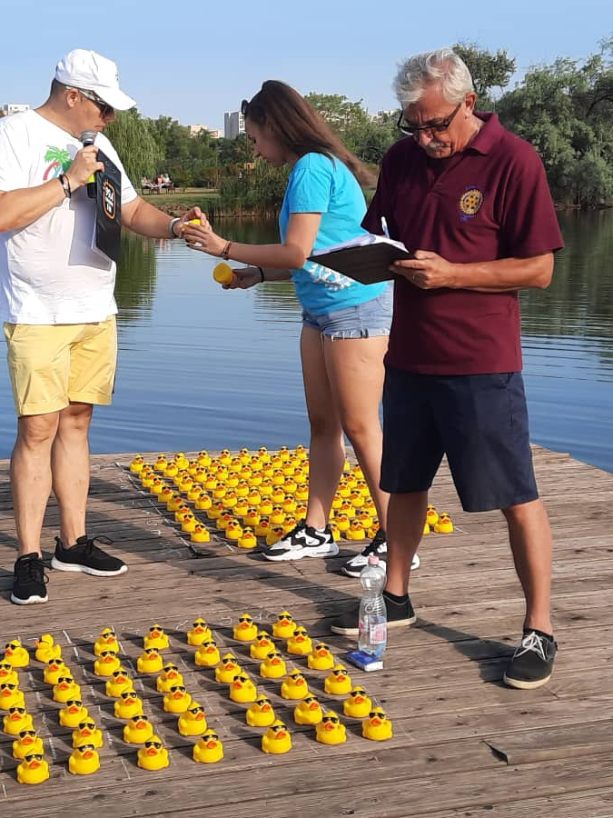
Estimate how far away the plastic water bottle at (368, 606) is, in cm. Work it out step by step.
Endpoints: (381, 556), (364, 671)
Physical size ≈ 39.3 cm
Apparent size = √((381 - 364)² + (671 - 556)²) = 116 px
Focal length ≈ 1130 px
Depth = focal length × physical size / apparent size = 1130 × 39.3 / 116 = 382.8 cm
